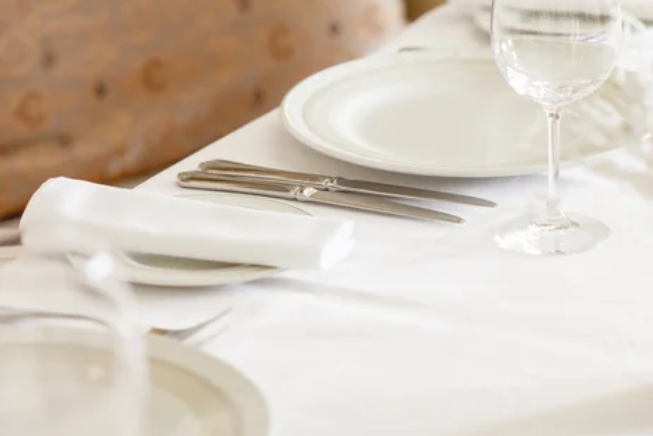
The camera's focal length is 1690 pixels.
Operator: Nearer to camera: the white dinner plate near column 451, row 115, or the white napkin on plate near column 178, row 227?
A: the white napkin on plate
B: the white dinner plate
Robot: A
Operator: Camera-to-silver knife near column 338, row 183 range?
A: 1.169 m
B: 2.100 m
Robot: A
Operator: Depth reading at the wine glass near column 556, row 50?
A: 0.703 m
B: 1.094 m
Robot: B
